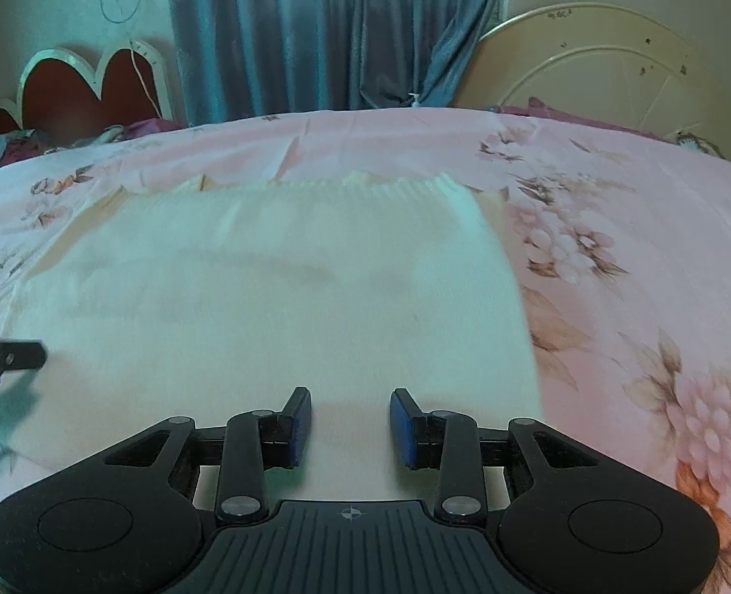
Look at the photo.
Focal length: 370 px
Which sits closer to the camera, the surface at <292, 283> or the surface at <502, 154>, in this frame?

surface at <292, 283>

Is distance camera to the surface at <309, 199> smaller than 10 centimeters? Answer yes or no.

No

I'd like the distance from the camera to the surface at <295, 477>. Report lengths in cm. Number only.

12.5

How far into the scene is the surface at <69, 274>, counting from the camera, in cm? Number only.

23.1

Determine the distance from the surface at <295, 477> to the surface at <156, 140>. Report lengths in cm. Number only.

51.3

